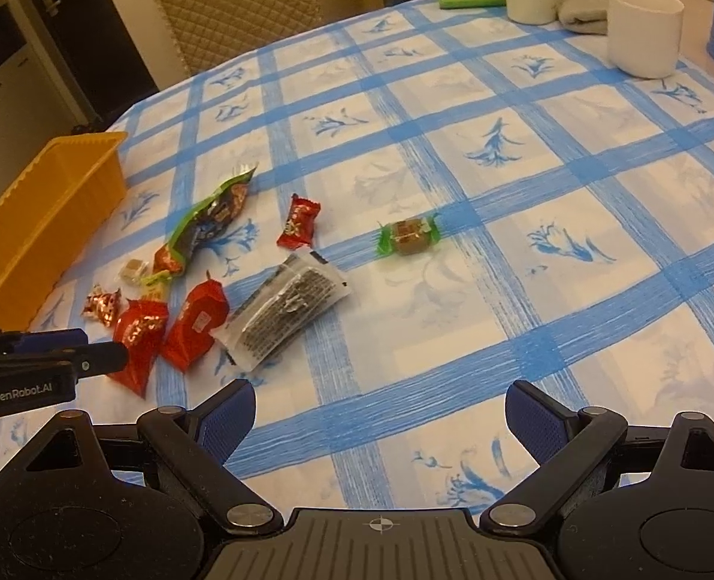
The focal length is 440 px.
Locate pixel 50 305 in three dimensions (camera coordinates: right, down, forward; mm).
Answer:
(-314, 18, 381)

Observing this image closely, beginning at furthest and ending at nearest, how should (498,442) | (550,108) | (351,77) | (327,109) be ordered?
(351,77) → (327,109) → (550,108) → (498,442)

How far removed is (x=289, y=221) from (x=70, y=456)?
0.856ft

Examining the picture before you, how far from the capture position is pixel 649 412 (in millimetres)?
191

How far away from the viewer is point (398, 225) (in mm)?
296

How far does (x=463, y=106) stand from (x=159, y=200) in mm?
318

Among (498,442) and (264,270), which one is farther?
(264,270)

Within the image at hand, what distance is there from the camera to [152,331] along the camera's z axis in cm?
28.8

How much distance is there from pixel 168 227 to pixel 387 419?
0.918 feet

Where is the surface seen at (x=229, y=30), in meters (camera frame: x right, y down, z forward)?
(-0.369, -0.727, 1.075)

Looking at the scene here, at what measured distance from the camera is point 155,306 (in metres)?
0.294

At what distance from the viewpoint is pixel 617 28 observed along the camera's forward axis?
335mm

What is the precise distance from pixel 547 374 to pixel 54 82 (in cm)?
342.4

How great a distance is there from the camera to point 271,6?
105.4 centimetres

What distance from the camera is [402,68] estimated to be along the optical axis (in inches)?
18.22

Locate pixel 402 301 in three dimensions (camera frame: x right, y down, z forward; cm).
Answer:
(2.8, 0.7, 27.5)

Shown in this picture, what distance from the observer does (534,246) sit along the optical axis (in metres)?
0.273

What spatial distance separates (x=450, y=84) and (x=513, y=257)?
9.41 inches

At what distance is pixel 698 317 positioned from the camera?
20.9 cm

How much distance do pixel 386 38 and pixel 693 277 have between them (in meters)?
0.484

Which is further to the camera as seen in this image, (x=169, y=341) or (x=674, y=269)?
(x=169, y=341)

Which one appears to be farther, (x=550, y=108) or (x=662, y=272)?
(x=550, y=108)

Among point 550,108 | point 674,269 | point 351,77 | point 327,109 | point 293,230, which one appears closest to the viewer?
point 674,269
